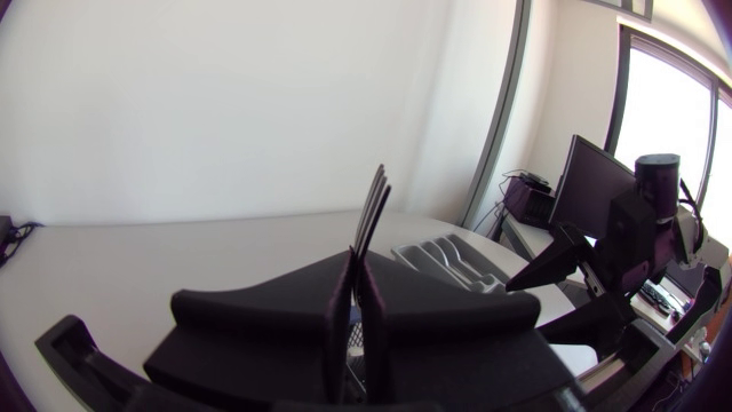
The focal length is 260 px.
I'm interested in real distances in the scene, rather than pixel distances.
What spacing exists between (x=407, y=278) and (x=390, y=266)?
0.015m

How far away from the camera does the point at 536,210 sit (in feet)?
3.820

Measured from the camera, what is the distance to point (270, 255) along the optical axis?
0.591 m

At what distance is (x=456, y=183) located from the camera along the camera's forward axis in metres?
1.292

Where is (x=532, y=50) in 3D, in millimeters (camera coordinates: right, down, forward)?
(1255, -962, 1331)

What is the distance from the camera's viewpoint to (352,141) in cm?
82.8

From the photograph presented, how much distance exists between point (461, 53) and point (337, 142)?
26.72 inches

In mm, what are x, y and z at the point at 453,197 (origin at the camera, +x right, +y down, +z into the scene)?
(528, 56, 1324)

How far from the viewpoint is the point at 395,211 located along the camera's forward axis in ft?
3.286

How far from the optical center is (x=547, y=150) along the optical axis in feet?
5.641

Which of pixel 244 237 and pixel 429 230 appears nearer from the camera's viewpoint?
pixel 244 237

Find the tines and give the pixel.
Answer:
(372, 212)

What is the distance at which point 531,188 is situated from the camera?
1.153 metres

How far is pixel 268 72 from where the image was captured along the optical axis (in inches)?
23.39

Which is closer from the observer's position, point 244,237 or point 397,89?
point 244,237

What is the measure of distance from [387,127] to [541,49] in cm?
166.6

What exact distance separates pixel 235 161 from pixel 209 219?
0.185 m

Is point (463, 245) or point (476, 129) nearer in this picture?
point (463, 245)
